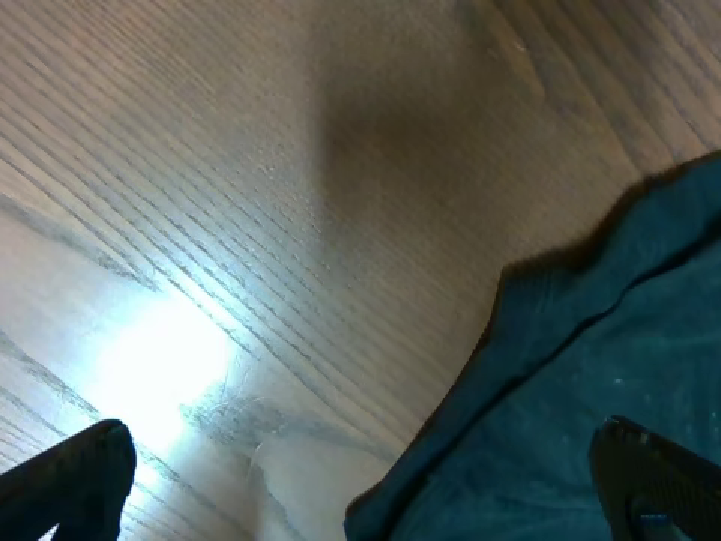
What is the Euclidean distance from the gripper fingertips to the dark fabric at (x=679, y=338)? Use cm. Use a full sentence.

The dark fabric at (x=679, y=338) is located 23 centimetres from the end effector's fingertips.

